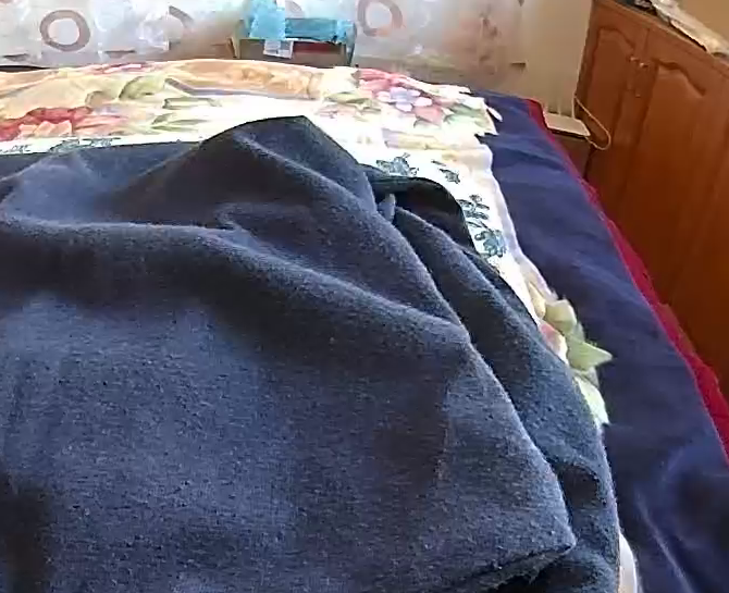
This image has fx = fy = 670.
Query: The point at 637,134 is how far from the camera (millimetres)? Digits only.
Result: 1729
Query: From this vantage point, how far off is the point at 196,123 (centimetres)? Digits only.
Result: 110.5
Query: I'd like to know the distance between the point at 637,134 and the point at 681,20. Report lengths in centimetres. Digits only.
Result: 36.2
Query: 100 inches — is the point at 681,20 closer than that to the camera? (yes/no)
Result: Yes
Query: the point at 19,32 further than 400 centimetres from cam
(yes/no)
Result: No
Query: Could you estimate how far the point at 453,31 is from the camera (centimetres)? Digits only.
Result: 193.5
